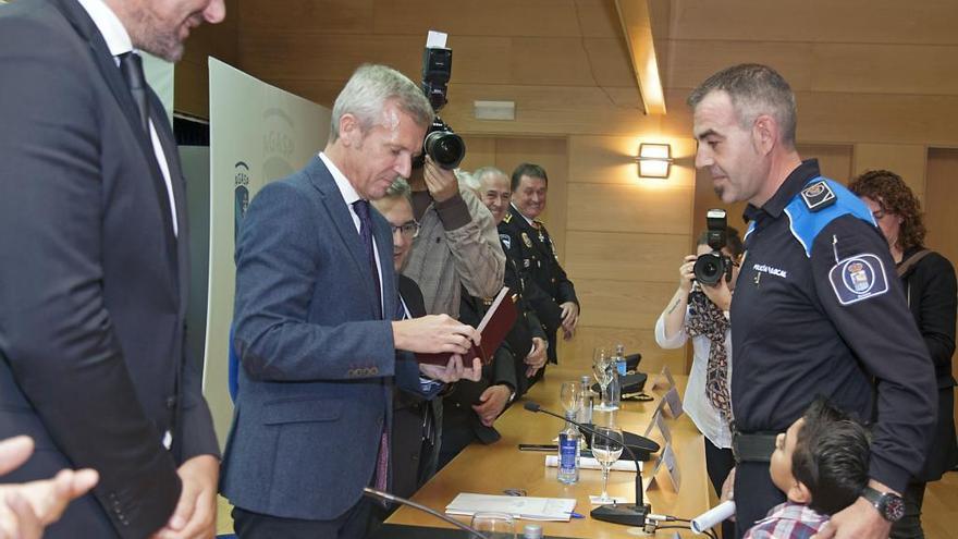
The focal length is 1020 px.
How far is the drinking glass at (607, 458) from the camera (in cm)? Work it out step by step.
Edge pixels: (607, 427), (607, 504)
True size ≈ 19.8 cm
Apparent size = 504 − 427 = 77 px
Distance = focal length × true size ÷ apparent size = 1020 × 19.8 ÷ 77 = 262.3 cm
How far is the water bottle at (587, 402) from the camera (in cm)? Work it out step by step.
Edge pixels: (586, 375), (586, 423)
True size ≈ 14.5 cm
Apparent size = 423 − 375 = 48 px
Distance = focal length × true size ÷ apparent size = 1020 × 14.5 ÷ 48 = 308.1 cm
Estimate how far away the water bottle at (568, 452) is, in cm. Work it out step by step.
Edge pixels: (569, 411), (568, 484)
True size ≈ 19.5 cm
Apparent size = √((569 − 568)² + (484 − 411)²) = 73 px
Distance = focal length × true size ÷ apparent size = 1020 × 19.5 ÷ 73 = 272.5 cm
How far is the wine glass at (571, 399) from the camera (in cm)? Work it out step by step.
Edge pixels: (571, 381), (571, 417)
True size ≈ 11.1 cm
Apparent size = 417 − 381 = 36 px
Distance = focal length × true size ÷ apparent size = 1020 × 11.1 ÷ 36 = 314.5 cm
